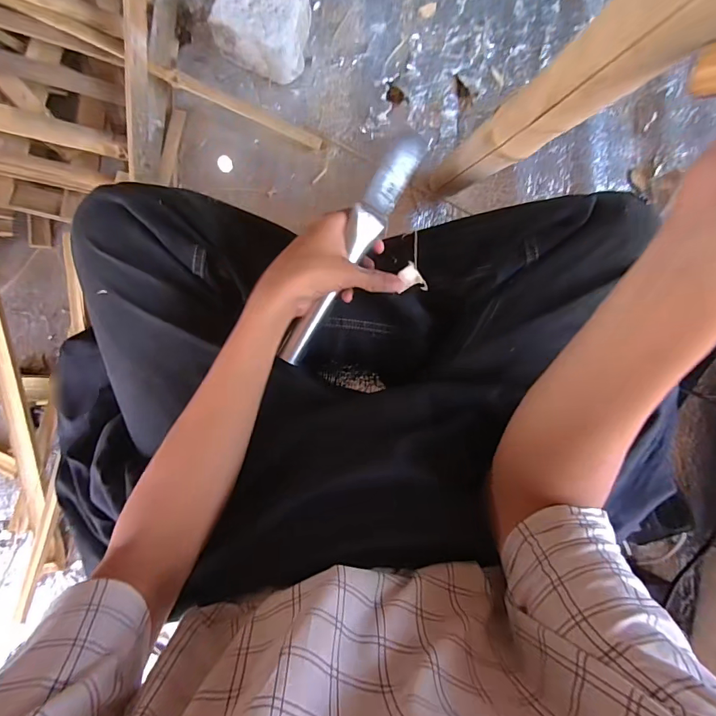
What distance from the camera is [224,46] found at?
0.612 meters

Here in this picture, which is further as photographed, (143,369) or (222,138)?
(222,138)

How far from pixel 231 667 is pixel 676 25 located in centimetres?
41.0

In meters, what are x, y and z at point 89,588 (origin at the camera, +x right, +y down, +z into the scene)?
(-0.189, 0.160, 0.292)

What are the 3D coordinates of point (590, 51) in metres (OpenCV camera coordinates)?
(0.135, -0.180, 0.245)

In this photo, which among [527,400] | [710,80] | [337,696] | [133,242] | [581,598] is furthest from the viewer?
[133,242]

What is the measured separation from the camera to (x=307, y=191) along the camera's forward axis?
2.035 feet

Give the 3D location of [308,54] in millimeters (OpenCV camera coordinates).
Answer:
(-80, -485, 647)

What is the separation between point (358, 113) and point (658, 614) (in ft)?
2.201

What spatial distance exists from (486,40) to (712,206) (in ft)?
1.987

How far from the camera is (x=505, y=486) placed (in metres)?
0.369

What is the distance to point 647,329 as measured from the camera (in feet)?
0.765

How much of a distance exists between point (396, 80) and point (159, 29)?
368 mm

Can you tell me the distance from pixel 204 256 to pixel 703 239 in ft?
1.264

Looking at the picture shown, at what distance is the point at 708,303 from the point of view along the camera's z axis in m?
0.206

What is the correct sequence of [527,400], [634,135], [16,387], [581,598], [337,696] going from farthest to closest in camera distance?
[634,135]
[16,387]
[527,400]
[581,598]
[337,696]

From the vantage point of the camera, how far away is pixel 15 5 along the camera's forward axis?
1.791ft

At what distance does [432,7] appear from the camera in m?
0.643

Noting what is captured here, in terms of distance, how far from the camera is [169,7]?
60.7 cm

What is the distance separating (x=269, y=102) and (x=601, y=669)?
74.3cm

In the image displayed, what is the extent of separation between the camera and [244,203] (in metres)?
0.612

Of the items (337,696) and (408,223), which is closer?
(337,696)
